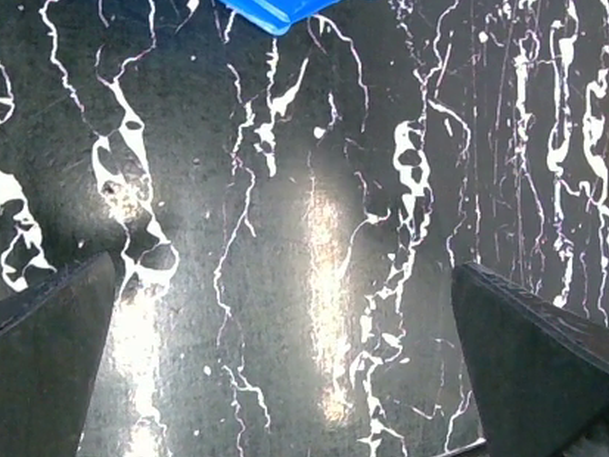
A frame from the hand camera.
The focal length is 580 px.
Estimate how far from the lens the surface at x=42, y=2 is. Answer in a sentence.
The distance from the camera to the surface at x=42, y=2 is 235 mm.
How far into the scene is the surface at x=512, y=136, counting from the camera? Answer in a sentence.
The surface at x=512, y=136 has a depth from the camera of 374 mm.
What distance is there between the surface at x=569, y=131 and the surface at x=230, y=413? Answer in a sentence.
Measured point to point, the surface at x=569, y=131 and the surface at x=230, y=413 are 295 mm apart.
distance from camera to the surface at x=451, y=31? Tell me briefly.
The depth at the surface at x=451, y=31 is 345 mm.
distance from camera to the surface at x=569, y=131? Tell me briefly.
The surface at x=569, y=131 sits 401 mm from the camera.
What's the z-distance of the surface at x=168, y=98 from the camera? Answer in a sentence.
Relative to the camera, the surface at x=168, y=98 sits at a depth of 264 mm.
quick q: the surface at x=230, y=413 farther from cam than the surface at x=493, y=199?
No
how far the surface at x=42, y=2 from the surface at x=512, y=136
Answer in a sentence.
distance from the surface at x=42, y=2 to the surface at x=512, y=136 is roughly 285 mm
